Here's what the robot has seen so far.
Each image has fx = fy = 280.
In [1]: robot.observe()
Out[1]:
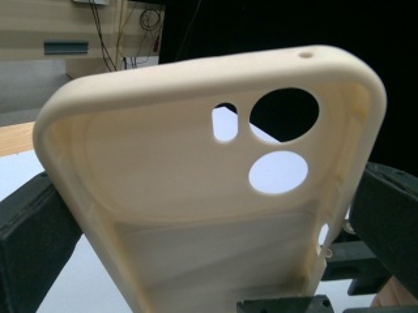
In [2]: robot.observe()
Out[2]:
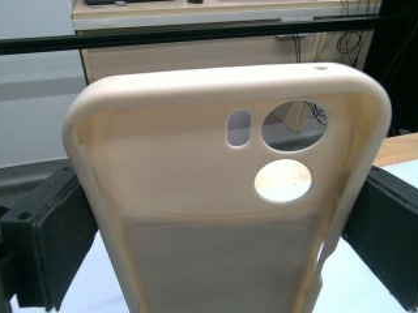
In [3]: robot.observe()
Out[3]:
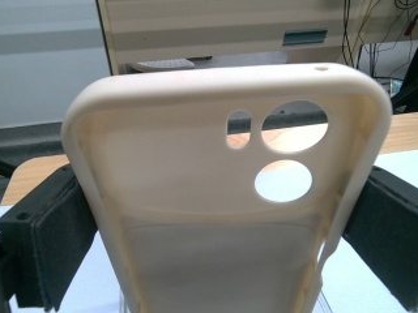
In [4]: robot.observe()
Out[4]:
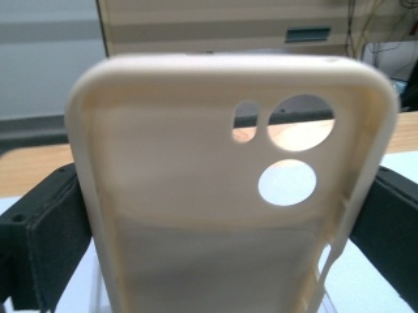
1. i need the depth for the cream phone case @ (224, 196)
86 mm.
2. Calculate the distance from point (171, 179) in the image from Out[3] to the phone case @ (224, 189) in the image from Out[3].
15 mm.
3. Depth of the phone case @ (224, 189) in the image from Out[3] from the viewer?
82 mm.
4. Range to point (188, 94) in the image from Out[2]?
60 mm.
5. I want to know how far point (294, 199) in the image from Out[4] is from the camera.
264 mm.
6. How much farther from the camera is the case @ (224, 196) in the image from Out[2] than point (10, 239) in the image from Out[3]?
24 mm.
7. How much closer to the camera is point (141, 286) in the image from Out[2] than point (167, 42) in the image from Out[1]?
1303 mm.
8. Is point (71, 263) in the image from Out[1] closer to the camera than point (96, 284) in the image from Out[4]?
No.
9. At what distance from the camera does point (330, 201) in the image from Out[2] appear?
86 mm.
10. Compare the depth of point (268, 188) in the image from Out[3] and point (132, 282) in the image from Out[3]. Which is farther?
Point (268, 188) in the image from Out[3].
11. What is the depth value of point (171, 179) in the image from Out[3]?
79 mm.
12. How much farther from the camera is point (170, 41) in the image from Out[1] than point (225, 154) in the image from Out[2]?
1325 mm.
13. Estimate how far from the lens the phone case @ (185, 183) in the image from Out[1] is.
83 mm.
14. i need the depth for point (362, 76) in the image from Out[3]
64 mm.
